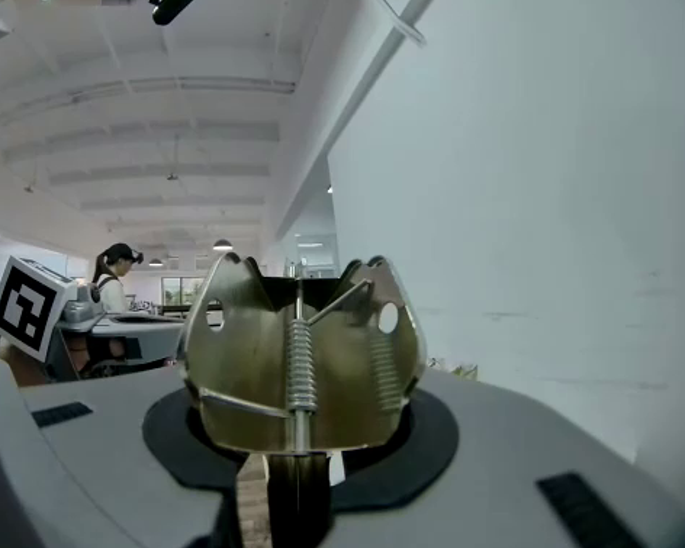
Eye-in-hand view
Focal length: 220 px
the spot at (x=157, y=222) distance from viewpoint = 4.24 metres
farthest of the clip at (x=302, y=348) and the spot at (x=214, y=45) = the spot at (x=214, y=45)
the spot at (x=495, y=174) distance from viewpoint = 0.51 metres
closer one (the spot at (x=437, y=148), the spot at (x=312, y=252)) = the spot at (x=437, y=148)
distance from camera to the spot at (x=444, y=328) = 0.73 metres
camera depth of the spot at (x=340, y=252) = 1.46 metres
